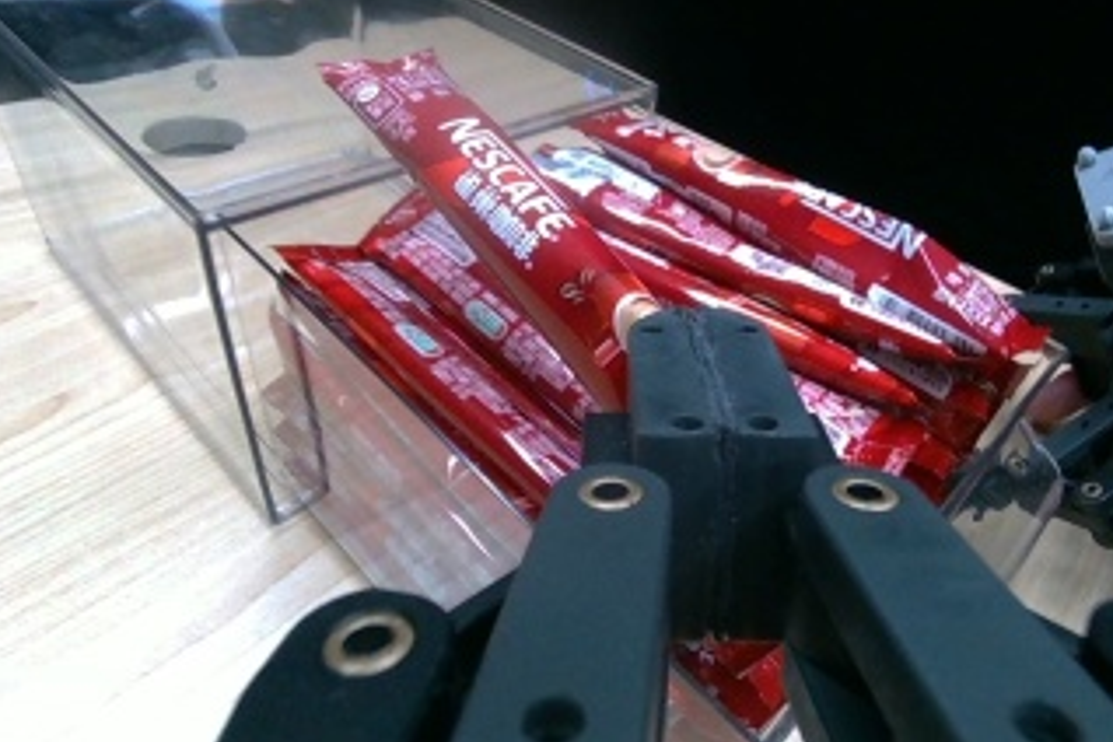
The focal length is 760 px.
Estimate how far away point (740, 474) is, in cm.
8.0
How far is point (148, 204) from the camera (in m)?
0.181
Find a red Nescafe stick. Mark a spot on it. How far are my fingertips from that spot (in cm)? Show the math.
Where the fingertips would meet: pixel (681, 380), depth ≈ 11.4 cm
Red Nescafe stick: pixel (866, 250), depth ≈ 19.8 cm
Forward = object depth − fingertip depth = 19.8 − 11.4 = 8.4 cm
Right of the fingertips ≈ 5.5 cm
Down from the fingertips ≈ -2.8 cm
Distance = √(forward² + right² + down²) = √(8.4² + 5.5² + (-2.8)²) = 10.4 cm
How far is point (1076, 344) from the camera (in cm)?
26.7
